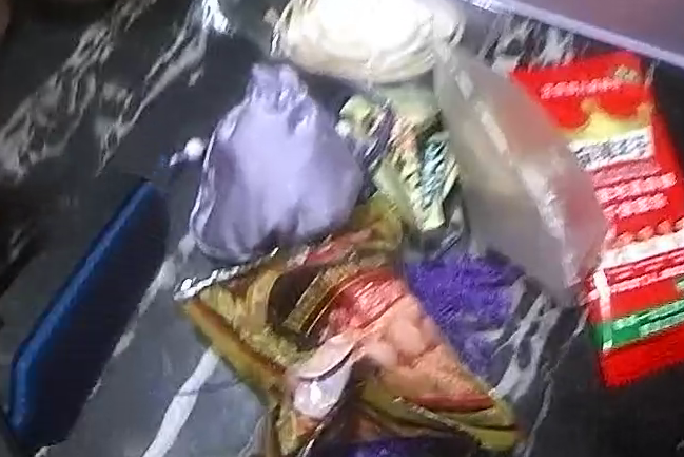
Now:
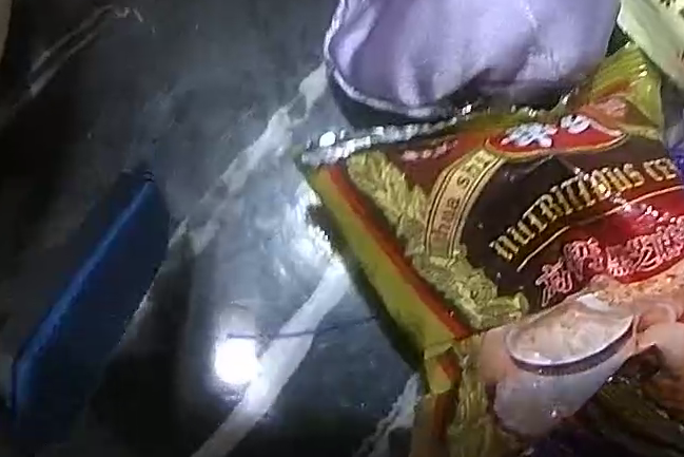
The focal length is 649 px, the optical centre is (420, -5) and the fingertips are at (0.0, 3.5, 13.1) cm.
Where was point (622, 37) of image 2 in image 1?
[376, 195]
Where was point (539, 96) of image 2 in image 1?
[312, 238]
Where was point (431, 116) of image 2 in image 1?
[249, 259]
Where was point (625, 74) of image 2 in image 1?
[378, 212]
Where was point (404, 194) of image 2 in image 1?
[232, 304]
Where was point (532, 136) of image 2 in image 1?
[297, 259]
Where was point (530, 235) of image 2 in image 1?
[307, 313]
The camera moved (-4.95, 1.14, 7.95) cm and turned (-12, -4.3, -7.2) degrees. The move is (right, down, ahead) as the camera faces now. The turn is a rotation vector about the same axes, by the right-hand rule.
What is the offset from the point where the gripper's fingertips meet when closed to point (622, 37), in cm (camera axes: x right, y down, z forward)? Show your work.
Match in image 1: (376, 195)
Lens distortion: small
With the camera's turn undone = (376, 195) rotated by (12, 4.3, 7.2) degrees = (410, 49)
Parallax in x = 410 - 622 = -212 px
Pixels from centre = 410 - 420 = -10 px
Depth = (focal length · move right - pixels from centre · move ahead) / parallax = (649 · (-4.95) - (-10) · 7.95) / (-212) = (-3212.55 - (-79.5)) / (-212) = -3133.05 / (-212) = 14.8 cm
Right of the camera ≈ 4.8 cm
Down from the camera ≈ 1.0 cm
Offset = (right, down, depth) - fingertips = (4.8, 1.0, 14.8) - (0.0, 3.5, 13.1) = (4.8, -2.5, 1.7) cm
Would the fingertips close on that exact spot? no
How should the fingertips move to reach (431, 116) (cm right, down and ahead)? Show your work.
Match in image 1: (249, 259)
Lens distortion: too large to triangulate
Depth ≈ 12.7 cm
Right of the camera = (x - centre x) · depth / focal length = (431 - 420) · 12.7 / 649 = 0.2 cm
Down from the camera = (y - centre y) · depth / focal length = (116 - (-5)) · 12.7 / 649 = 2.4 cm
Offset = (right, down, depth) - fingertips = (0.2, 2.4, 12.7) - (0.0, 3.5, 13.1) = (0.2, -1.1, -0.4) cm
Would the fingertips close on that exact spot? maybe
